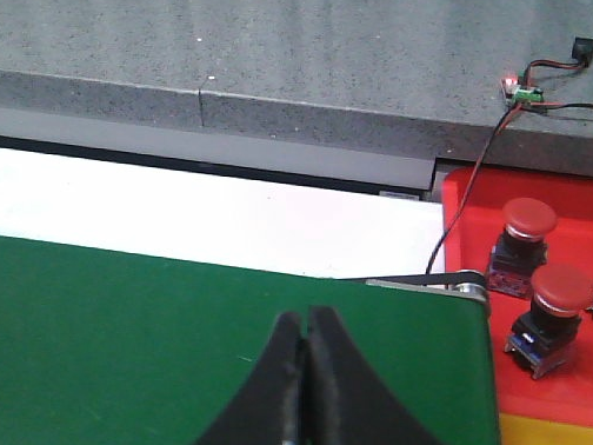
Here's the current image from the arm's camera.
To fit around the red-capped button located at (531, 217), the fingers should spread thirty-seven millimetres.
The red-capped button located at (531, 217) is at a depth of four hundred nineteen millimetres.
